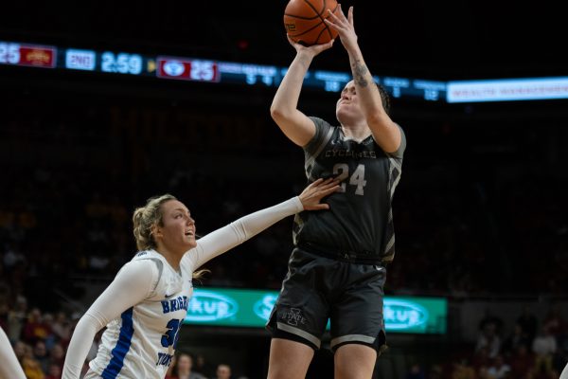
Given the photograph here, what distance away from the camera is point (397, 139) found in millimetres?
4215

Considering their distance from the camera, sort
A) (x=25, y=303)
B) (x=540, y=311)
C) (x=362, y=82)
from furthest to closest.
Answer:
(x=540, y=311) → (x=25, y=303) → (x=362, y=82)

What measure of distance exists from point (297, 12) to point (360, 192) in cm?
93

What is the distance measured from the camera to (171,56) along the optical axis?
54.6ft

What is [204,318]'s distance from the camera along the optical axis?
548 inches

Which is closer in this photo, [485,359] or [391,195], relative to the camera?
[391,195]

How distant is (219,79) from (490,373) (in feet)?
24.3

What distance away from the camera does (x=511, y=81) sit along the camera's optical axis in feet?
59.5

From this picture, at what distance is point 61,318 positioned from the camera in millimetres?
12336

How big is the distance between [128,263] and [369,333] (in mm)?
1157

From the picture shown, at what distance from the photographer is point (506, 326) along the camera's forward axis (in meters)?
15.7

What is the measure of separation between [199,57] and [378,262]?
13.0 meters

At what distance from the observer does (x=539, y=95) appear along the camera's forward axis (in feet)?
58.6

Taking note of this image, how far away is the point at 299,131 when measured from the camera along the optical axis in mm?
4211

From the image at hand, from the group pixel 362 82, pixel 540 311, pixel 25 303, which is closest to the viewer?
pixel 362 82

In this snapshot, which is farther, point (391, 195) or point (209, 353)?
point (209, 353)

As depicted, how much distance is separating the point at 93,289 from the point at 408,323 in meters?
5.12

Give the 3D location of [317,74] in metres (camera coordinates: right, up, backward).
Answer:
(0.65, 2.23, -17.25)

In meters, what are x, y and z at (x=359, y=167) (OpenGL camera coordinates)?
(0.36, 0.11, -4.24)

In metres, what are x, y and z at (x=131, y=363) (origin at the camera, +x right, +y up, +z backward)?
(-0.70, -0.80, -4.07)

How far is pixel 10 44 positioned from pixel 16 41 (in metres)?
0.11

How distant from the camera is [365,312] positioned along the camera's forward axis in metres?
4.09

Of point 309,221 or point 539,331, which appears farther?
point 539,331
